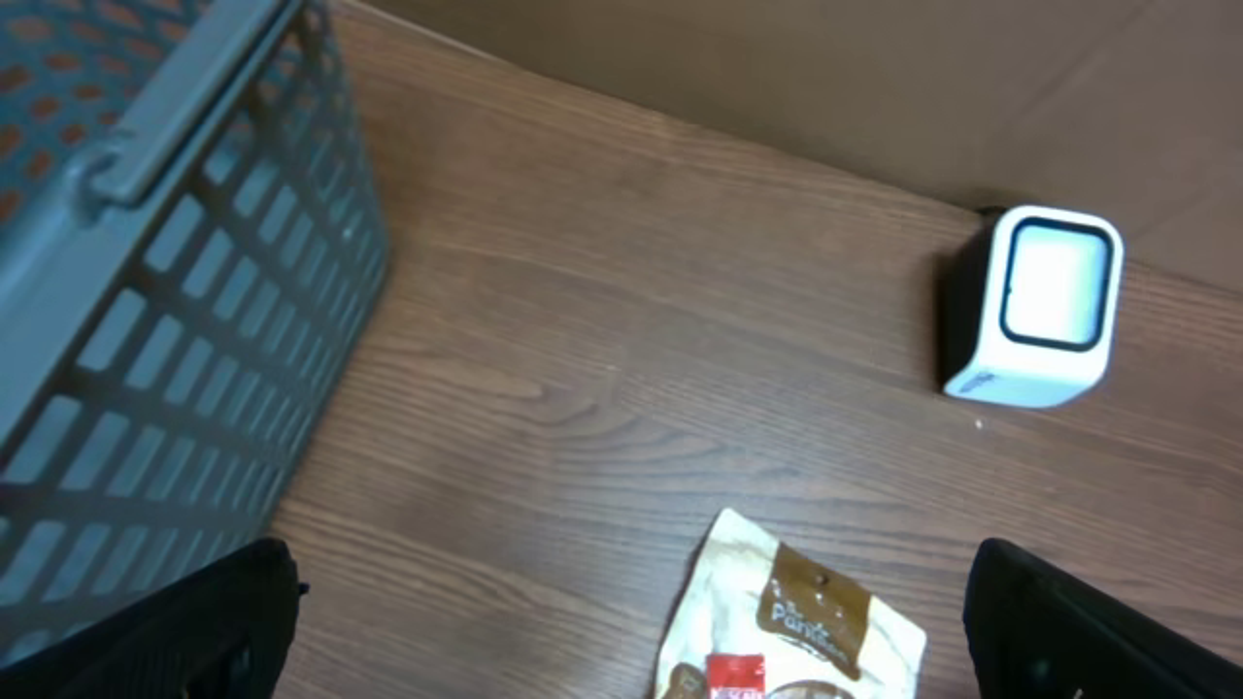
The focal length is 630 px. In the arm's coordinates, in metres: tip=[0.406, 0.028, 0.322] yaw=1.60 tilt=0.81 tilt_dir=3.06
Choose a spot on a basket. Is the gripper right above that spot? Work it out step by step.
Basket: pixel (197, 243)
Spot straight below the gripper: (564, 577)
Error right in the picture ≈ -0.137 m
Error up in the picture ≈ 0.107 m
Picture right, in the arm's axes = (cos(yaw), sin(yaw)) = (cos(1.60), sin(1.60)) = (-0.029, 1.000)
Picture up, in the arm's axes = (-sin(yaw), cos(yaw)) = (-1.000, -0.029)
Move = error right · picture right + error up · picture up = -0.137 · (-0.029, 1.000) + 0.107 · (-1.000, -0.029) = (-0.103, -0.140) m
Target = tip + move = (0.406, 0.028) + (-0.103, -0.140) = (0.303, -0.112) m
Length of the move = √((-0.103)² + (-0.140)²) = 0.174 m
Lined up (within 0.02 m)? 0.174 ≥ 0.02, so no
